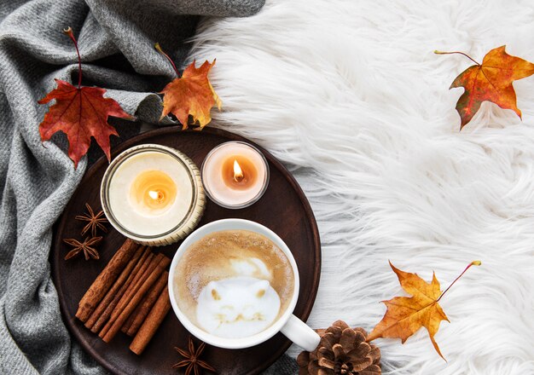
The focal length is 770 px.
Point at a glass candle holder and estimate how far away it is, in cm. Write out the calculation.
Pixel: (153, 194)
Edge pixels: (106, 171), (200, 217)
Size in pixels = √((200 - 106)² + (217 - 171)²) = 105 px
Actual size ≈ 8.1 cm
Depth = focal length · actual size / size in pixels = 770 · 8.1 / 105 = 59.4 cm
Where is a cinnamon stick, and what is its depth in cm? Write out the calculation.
Pixel: (135, 300)
Edge pixels: (104, 340), (167, 257)
Size in pixels = √((167 - 104)² + (340 - 257)²) = 104 px
Actual size ≈ 8.1 cm
Depth = focal length · actual size / size in pixels = 770 · 8.1 / 104 = 60.0 cm
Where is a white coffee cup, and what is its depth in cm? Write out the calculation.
Pixel: (278, 325)
Edge pixels: (189, 234), (309, 350)
Size in pixels = √((309 - 189)² + (350 - 234)²) = 167 px
Actual size ≈ 12.1 cm
Depth = focal length · actual size / size in pixels = 770 · 12.1 / 167 = 55.8 cm
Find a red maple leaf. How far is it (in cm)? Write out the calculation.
Pixel: (79, 114)
Edge pixels: (64, 31), (108, 158)
Size in pixels = √((108 - 64)² + (158 - 31)²) = 134 px
Actual size ≈ 10.6 cm
Depth = focal length · actual size / size in pixels = 770 · 10.6 / 134 = 60.9 cm
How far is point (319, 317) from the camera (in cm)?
61.0
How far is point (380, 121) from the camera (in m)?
0.608
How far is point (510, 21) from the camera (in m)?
0.606
